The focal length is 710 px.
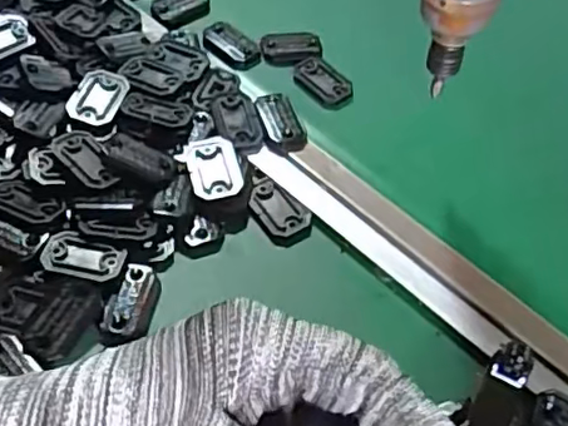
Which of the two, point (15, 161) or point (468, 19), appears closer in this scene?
point (468, 19)

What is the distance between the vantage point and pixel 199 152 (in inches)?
16.61

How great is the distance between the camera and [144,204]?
1.299 feet

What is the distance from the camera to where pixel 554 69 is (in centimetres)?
89.1

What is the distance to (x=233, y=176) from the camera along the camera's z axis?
415 millimetres

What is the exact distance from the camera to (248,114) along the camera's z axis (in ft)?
1.468

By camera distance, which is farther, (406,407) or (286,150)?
(286,150)

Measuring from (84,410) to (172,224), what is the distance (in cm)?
21.3

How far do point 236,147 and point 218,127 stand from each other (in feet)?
0.059

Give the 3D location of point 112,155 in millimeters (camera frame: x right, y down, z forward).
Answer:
(-98, -33, 406)

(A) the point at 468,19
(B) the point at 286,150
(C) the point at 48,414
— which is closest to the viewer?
(C) the point at 48,414

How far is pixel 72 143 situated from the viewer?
15.92 inches

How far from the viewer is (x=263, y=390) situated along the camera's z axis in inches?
7.94

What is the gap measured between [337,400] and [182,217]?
21.2 centimetres

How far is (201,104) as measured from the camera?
44.7 cm

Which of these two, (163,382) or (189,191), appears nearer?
(163,382)

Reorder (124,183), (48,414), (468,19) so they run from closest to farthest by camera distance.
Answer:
(48,414)
(468,19)
(124,183)

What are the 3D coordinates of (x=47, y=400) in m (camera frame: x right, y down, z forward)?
(-0.065, 0.051, 0.194)

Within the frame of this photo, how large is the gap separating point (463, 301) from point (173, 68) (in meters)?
0.230

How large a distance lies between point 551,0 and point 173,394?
2.652 ft

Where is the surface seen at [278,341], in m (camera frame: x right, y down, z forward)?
(-0.001, 0.037, 0.205)

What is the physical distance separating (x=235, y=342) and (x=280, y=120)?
10.35 inches

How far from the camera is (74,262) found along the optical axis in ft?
1.230
